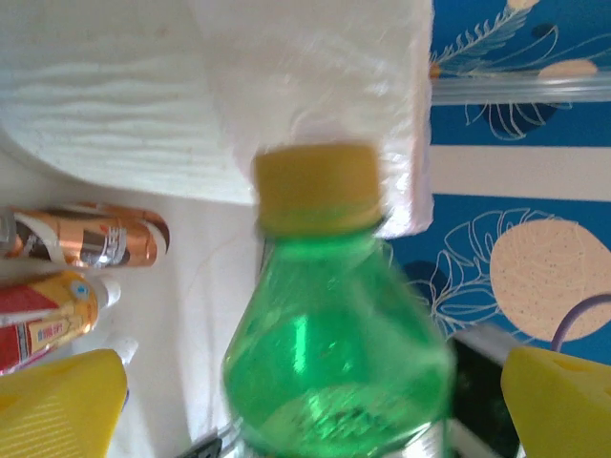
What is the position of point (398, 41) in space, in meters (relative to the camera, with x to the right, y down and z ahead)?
(0.034, -0.069, 0.137)

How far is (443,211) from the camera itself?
0.81 m

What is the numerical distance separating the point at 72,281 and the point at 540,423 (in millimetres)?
316

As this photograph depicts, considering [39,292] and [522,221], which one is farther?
[522,221]

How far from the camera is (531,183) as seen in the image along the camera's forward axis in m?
0.77

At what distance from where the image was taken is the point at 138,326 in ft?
1.42

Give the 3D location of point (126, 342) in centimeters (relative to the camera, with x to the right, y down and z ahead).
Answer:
(-17.3, 11.0, 35.9)

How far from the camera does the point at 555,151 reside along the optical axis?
2.524 ft

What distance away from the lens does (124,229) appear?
32.6 cm

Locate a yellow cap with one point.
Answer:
(317, 186)

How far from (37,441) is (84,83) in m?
0.19

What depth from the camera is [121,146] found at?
22.9 centimetres

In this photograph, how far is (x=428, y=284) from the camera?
31.14 inches

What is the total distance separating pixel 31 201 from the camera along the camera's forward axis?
301 millimetres

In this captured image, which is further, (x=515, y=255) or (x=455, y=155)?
(x=455, y=155)

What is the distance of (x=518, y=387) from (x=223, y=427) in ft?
2.18

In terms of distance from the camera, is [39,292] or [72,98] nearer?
[72,98]

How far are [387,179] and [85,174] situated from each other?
0.754 ft
